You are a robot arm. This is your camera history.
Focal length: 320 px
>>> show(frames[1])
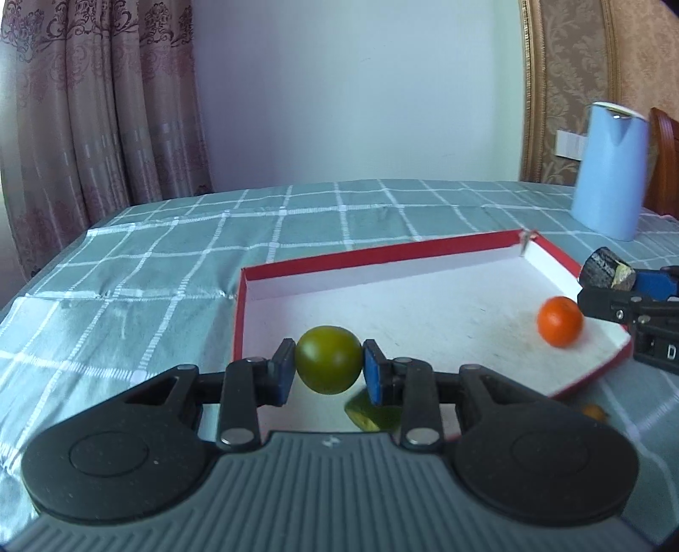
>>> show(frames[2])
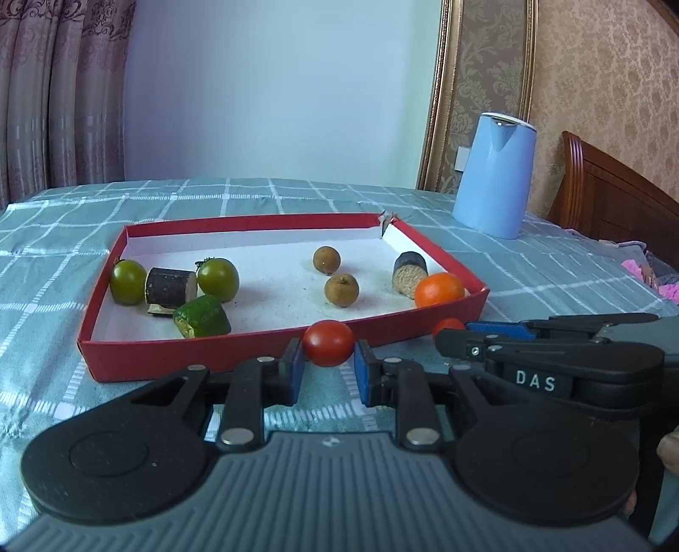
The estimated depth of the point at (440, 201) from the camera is 72.9 centimeters.
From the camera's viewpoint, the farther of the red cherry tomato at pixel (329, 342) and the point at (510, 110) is the point at (510, 110).
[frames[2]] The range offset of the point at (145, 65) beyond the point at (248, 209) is 45.2 centimeters.
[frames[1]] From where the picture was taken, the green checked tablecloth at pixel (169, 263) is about 36.0 centimeters away.
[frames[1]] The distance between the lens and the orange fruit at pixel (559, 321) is 19.7 centimeters.
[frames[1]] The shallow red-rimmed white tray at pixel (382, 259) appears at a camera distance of 29.7 centimeters.
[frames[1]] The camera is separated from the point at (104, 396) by 18.2 centimeters.
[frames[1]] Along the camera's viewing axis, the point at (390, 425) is 14.8 centimeters out.
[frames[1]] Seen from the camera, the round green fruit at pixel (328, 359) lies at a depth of 13.3 centimeters.
